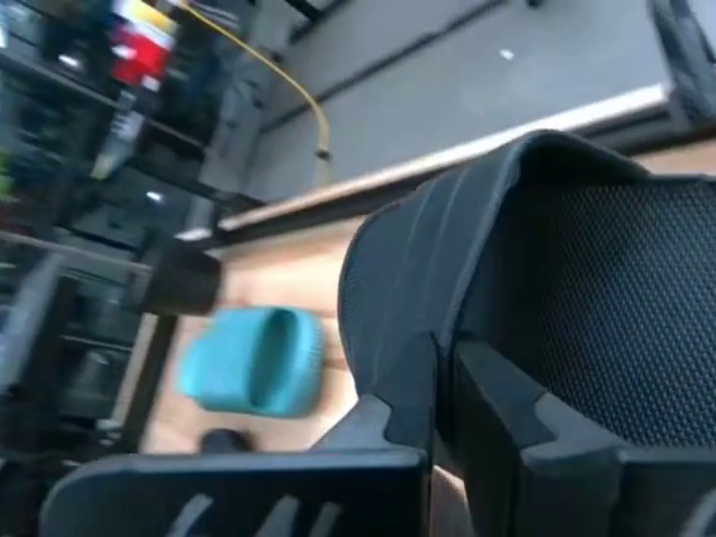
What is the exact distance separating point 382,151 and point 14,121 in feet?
9.108

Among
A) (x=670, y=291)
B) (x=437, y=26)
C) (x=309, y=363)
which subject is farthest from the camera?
(x=437, y=26)

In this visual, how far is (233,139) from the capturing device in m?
3.544

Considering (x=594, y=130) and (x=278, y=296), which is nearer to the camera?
(x=594, y=130)

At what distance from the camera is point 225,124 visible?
3.580m

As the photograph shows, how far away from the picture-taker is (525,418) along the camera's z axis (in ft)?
0.212

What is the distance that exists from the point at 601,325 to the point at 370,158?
2.122 meters

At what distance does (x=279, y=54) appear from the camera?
365.0 centimetres

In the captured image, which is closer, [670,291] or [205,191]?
[670,291]

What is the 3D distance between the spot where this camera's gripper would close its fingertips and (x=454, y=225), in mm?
31

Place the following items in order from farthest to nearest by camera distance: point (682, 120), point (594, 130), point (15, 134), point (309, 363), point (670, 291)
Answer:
1. point (15, 134)
2. point (309, 363)
3. point (594, 130)
4. point (682, 120)
5. point (670, 291)

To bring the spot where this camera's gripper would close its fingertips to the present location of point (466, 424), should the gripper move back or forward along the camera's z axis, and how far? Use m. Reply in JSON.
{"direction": "back", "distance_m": 0.025}

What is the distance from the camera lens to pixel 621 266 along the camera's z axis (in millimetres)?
122

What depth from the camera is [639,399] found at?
0.113 metres

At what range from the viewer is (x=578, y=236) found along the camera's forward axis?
5.15 inches

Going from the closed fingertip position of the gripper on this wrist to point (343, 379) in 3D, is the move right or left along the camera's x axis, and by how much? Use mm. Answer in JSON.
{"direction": "left", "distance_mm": 31}

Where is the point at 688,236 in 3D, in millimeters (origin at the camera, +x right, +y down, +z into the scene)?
(83, -8, 114)

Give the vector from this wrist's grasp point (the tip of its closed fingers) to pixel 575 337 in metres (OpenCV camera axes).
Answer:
(0.038, 0.000, 0.018)

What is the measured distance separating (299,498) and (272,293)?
529 mm

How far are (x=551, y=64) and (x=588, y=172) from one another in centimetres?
162.0

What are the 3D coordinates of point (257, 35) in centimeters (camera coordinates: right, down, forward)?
(-78.8, -184.7, 388.6)

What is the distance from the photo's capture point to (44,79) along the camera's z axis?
342.4 cm

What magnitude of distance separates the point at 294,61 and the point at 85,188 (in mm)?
1744

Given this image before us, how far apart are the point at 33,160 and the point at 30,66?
0.612 meters

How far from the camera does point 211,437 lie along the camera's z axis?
0.497m

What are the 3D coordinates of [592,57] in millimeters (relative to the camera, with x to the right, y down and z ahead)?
(707, -636, 1387)

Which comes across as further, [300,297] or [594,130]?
[300,297]
